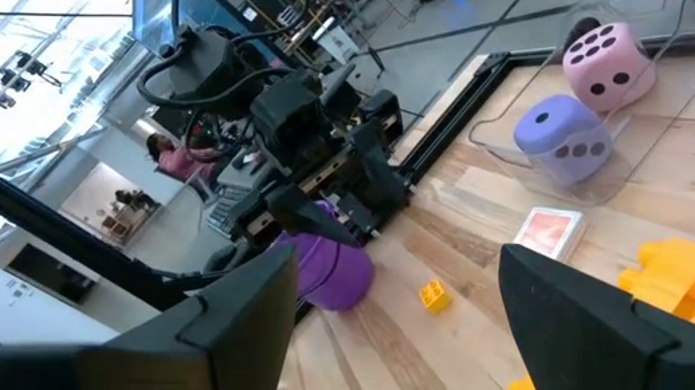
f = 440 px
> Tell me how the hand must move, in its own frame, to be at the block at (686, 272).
Right 24.5 cm; down 12.9 cm; forward 19.9 cm.
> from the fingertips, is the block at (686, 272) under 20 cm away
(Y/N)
N.
